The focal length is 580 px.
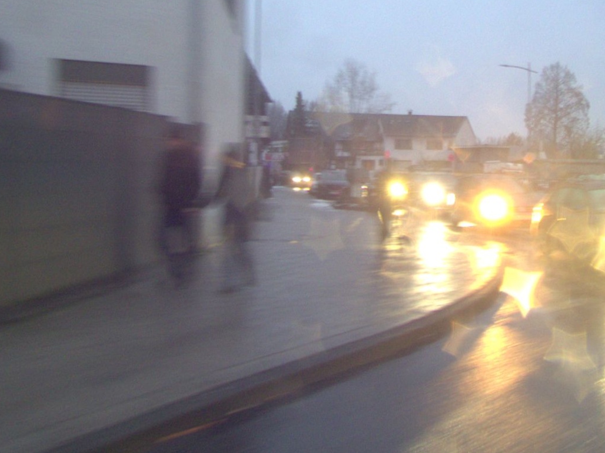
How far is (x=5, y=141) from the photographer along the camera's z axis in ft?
17.2

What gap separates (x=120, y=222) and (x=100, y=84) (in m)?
3.28

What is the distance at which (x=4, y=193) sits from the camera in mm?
5301

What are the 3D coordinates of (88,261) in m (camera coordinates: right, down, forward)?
(-2.24, 0.34, 6.45)

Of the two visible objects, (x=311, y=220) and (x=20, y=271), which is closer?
(x=20, y=271)

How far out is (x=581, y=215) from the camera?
9.35 metres

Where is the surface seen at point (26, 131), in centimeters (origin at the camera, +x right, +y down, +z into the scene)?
(-246, -83, 544)

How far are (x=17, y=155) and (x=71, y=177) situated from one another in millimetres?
730

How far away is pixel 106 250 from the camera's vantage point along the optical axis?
6723mm

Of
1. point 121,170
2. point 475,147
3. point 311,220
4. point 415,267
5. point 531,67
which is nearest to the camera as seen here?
point 121,170

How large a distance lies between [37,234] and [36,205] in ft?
0.86

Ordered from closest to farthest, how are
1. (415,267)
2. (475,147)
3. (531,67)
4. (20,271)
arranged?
(20,271) < (415,267) < (531,67) < (475,147)

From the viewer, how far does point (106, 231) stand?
6.75 m

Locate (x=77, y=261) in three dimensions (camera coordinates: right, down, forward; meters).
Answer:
(-2.30, 0.33, 6.30)

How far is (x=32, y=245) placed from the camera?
565 cm

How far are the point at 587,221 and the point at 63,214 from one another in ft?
25.0

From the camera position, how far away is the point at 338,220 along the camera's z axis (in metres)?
17.8

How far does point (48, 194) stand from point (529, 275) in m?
6.73

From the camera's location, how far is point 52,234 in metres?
5.88

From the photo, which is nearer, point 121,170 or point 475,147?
point 121,170

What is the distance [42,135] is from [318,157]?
1714 inches

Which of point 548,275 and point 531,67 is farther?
point 531,67

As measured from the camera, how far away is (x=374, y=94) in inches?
942
